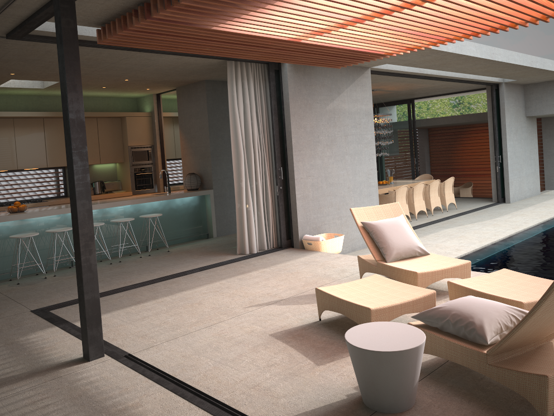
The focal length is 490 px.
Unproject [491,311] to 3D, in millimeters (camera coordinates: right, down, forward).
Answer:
(1356, 647, 3189)

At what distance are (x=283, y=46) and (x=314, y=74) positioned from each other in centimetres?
217

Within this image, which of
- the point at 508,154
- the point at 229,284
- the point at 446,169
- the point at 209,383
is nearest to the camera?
the point at 209,383

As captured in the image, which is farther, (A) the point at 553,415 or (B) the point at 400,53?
(B) the point at 400,53

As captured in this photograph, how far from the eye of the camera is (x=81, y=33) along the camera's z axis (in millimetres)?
5288

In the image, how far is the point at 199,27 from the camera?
4595mm

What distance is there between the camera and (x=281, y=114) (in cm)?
774

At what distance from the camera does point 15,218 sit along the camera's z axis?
22.8ft

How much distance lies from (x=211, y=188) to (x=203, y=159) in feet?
1.95

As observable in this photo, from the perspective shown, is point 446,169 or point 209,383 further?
point 446,169

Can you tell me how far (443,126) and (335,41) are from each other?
526 inches

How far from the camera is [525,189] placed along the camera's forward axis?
14.2 meters

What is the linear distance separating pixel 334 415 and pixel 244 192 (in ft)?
15.8

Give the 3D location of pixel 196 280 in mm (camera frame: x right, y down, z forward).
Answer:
(-1010, 906, 6261)

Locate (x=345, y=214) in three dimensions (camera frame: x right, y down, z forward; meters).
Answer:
(1.19, 0.11, 8.57)

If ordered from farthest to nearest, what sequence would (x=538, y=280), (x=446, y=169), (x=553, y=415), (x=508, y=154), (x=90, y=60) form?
(x=446, y=169) > (x=508, y=154) > (x=90, y=60) > (x=538, y=280) > (x=553, y=415)

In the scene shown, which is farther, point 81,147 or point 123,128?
point 123,128

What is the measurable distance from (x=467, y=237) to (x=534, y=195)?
22.3 feet

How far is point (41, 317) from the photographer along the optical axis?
16.8ft

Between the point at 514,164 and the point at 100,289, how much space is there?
11693mm

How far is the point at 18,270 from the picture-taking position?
702 cm

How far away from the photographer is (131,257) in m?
7.98

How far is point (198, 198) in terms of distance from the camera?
30.3 feet
